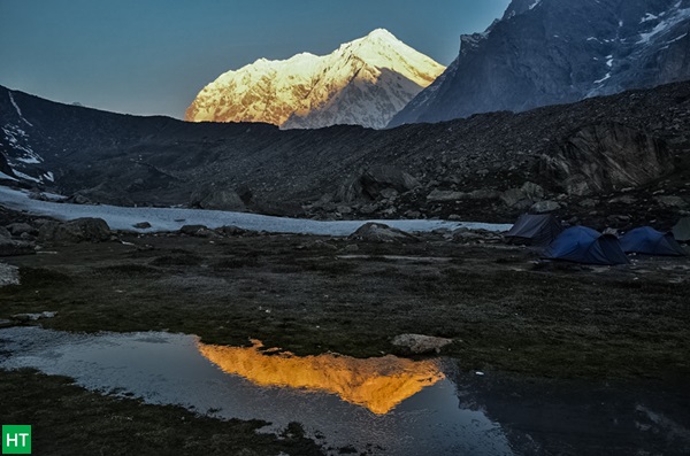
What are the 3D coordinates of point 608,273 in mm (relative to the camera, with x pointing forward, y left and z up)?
(22109, -12123, -2113)

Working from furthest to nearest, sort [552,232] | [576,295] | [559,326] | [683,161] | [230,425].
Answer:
[683,161]
[552,232]
[576,295]
[559,326]
[230,425]

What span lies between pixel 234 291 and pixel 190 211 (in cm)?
3586

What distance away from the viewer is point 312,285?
63.8ft

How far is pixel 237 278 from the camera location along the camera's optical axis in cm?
2102

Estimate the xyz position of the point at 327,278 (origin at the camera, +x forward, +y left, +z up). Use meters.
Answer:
(21.11, 0.78, -2.22)

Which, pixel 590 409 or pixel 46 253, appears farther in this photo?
pixel 46 253

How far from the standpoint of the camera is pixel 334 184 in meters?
77.2

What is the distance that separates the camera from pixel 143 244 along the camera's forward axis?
3478 cm

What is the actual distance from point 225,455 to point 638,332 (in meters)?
11.1

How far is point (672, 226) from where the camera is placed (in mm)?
32688

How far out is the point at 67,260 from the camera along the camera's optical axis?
2483 cm

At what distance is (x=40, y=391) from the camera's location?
828cm

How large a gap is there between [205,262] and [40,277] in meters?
8.81

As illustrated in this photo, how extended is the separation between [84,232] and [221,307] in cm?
2366

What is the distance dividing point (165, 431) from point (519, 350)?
7.78m

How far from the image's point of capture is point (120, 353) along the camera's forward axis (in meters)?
10.8

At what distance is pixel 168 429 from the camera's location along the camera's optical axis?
278 inches

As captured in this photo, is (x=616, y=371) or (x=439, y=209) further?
(x=439, y=209)

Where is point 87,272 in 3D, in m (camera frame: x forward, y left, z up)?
(21.03, 11.23, -1.96)

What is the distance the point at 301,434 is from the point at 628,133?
163 feet

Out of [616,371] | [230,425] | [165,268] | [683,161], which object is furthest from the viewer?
[683,161]

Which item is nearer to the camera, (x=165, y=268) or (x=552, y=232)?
(x=165, y=268)
